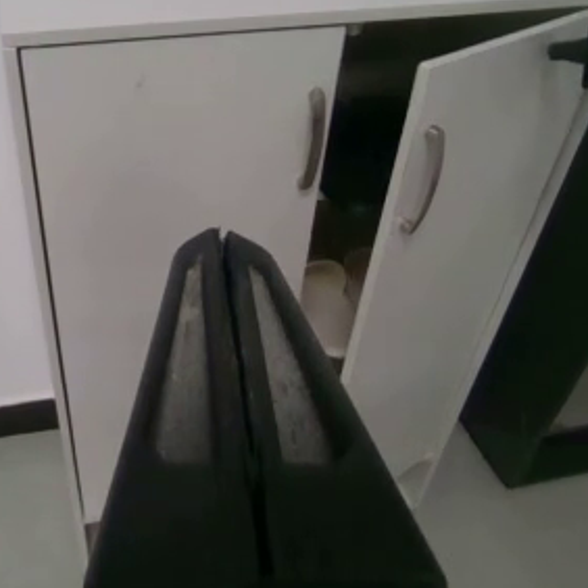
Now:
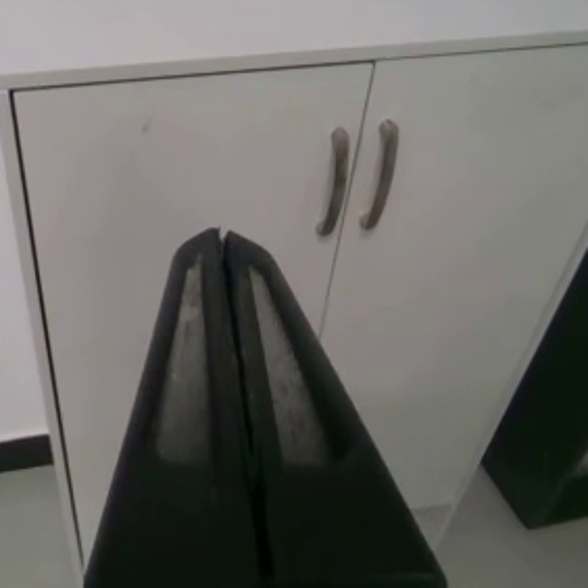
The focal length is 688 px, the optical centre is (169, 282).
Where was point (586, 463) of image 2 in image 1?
[560, 423]
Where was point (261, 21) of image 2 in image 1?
out of view
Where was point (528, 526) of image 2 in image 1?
[507, 485]
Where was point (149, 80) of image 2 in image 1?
[143, 40]
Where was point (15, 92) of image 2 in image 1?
[23, 50]
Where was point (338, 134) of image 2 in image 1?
[316, 93]
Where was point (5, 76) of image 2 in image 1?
[13, 34]
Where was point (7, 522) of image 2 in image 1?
[11, 482]
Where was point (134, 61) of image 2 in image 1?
[130, 23]
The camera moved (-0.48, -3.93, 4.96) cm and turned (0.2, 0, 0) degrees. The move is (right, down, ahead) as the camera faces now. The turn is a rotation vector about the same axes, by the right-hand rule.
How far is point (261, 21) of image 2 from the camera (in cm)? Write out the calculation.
Same point in image 1: out of view, so can't triangulate
Depth ≈ 46.7 cm
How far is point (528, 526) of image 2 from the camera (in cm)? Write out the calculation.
Same point in image 1: (507, 485)
Lens distortion: small
With the camera's turn undone = (507, 485) rotated by (-0.2, 0, 0) degrees = (507, 488)
Disparity in y = 488 - 526 = -38 px
Pixels from centre = 488 - 282 = 206 px
Depth = (focal length × move down - pixels from centre × move ahead) / disparity = (688 × (-3.93) - 206 × 4.96) / (-38) = (-2703.84 - 1021.76) / (-38) = -3725.6 / (-38) = 98.0 cm
